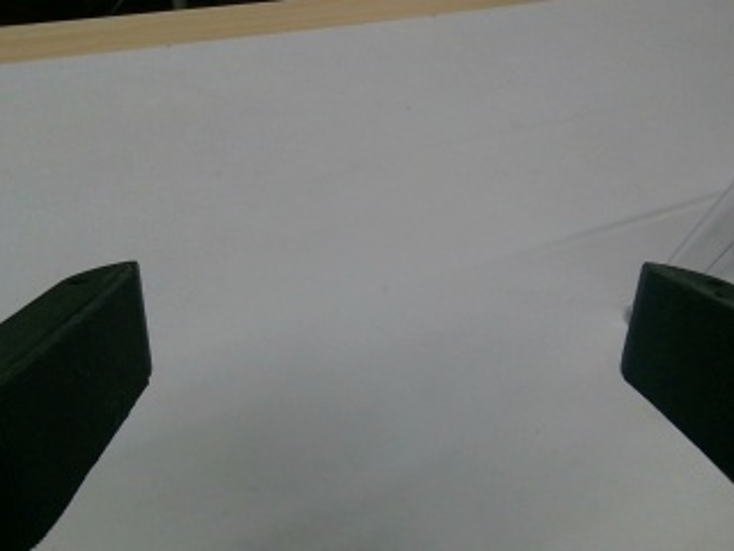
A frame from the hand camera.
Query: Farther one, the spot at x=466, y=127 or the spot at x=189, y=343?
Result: The spot at x=466, y=127, I'd say.
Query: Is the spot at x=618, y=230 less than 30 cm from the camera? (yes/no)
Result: Yes.
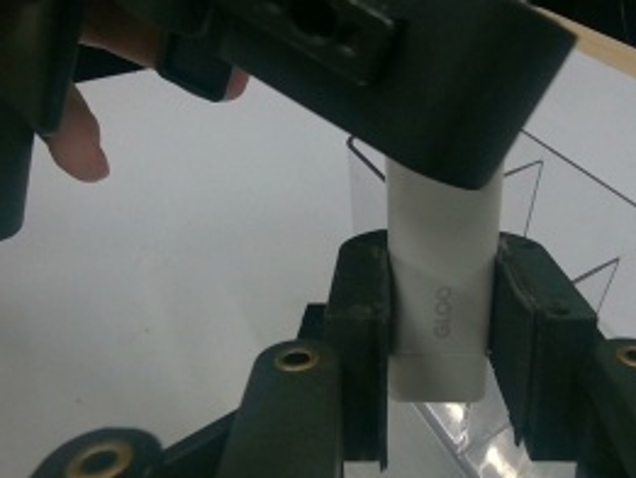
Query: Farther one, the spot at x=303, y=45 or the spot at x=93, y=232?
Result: The spot at x=93, y=232, I'd say.
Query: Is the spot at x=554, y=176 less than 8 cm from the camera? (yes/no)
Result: No.
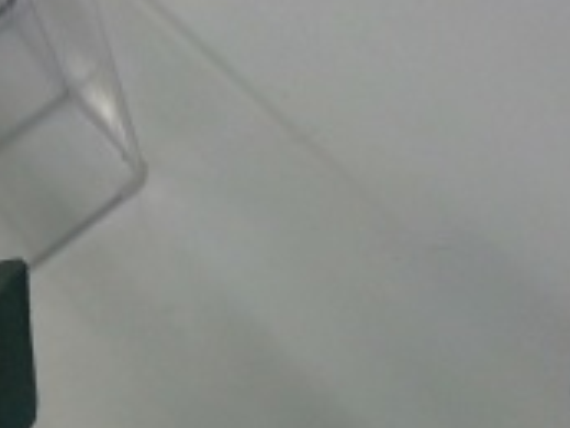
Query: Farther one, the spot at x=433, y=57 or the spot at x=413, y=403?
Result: The spot at x=433, y=57, I'd say.
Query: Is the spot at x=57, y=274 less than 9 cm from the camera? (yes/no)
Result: No.
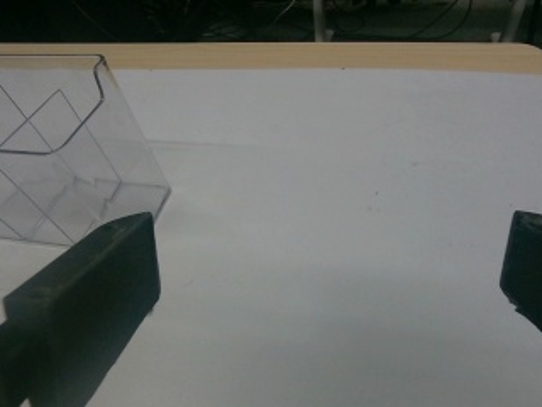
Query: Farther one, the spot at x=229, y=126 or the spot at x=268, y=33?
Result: The spot at x=268, y=33, I'd say.
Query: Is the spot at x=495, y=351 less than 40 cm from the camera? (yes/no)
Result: Yes.
